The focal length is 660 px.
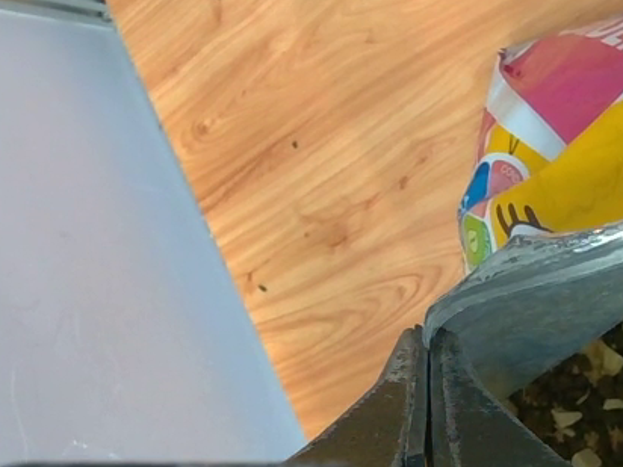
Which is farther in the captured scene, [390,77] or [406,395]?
[390,77]

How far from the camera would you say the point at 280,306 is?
1.746ft

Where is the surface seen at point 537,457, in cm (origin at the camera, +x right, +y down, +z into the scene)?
(2.7, 2.7, 7.5)

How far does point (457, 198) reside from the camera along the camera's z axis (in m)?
0.432

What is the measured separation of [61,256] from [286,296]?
0.161 meters

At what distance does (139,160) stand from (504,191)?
406 mm

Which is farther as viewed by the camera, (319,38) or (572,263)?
(319,38)

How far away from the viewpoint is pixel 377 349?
486 mm

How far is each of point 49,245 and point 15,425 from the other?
130mm

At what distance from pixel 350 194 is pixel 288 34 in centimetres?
12.4

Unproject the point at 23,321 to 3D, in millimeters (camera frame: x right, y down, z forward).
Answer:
(-183, 58, 462)

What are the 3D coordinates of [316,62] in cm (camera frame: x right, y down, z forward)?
(0.6, -12.1, 47.9)

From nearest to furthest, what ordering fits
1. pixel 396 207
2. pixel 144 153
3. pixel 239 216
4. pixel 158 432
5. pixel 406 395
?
1. pixel 406 395
2. pixel 396 207
3. pixel 158 432
4. pixel 239 216
5. pixel 144 153

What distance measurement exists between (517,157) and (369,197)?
221 mm

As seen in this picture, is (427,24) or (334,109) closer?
(427,24)

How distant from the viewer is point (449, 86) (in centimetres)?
42.4

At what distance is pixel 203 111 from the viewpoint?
54.6cm

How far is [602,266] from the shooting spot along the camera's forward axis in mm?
128

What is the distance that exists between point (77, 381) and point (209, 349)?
113 mm

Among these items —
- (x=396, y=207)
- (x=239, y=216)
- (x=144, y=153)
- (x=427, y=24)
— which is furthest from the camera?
(x=144, y=153)

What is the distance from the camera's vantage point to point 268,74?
506 millimetres

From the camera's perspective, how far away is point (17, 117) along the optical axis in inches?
20.93

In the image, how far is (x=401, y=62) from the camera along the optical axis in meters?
0.442
